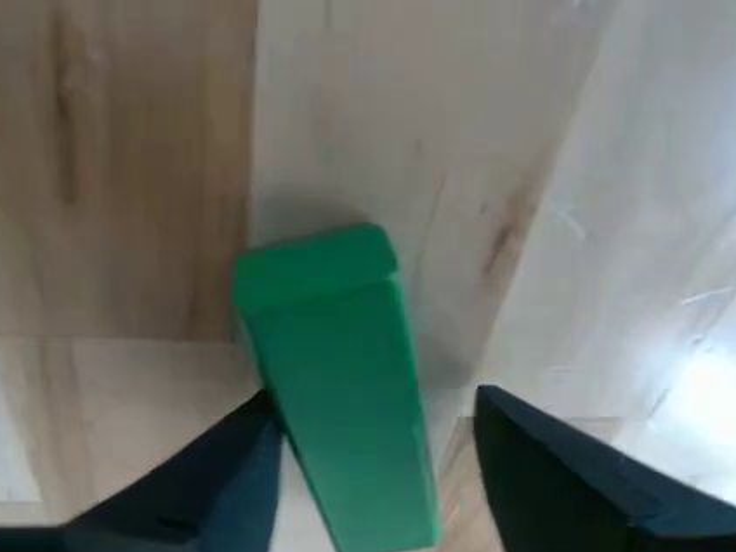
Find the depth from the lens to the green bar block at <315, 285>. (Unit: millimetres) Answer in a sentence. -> The camera is separated from the green bar block at <315, 285> by 78mm.
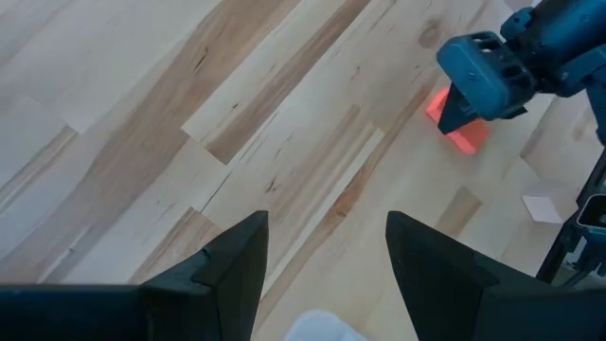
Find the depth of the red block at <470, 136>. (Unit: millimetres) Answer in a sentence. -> The camera is separated from the red block at <470, 136> by 288mm.
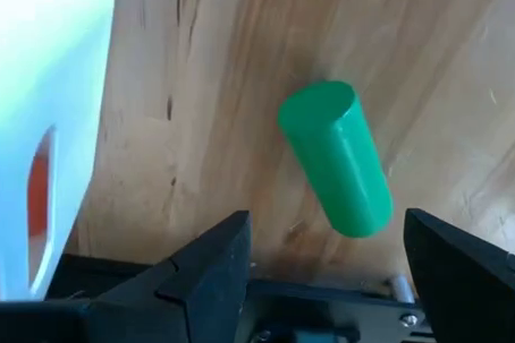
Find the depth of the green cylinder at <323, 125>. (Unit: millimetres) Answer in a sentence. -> The camera is separated from the green cylinder at <323, 125> by 128mm.
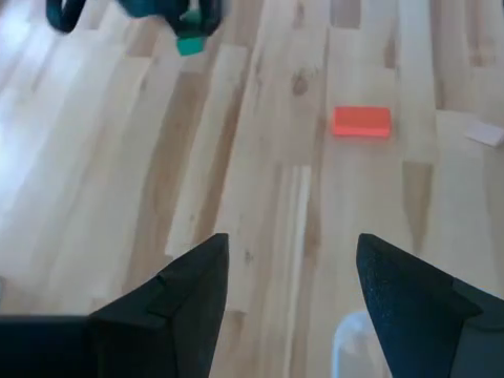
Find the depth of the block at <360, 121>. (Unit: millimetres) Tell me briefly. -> The camera is separated from the block at <360, 121> by 365mm.
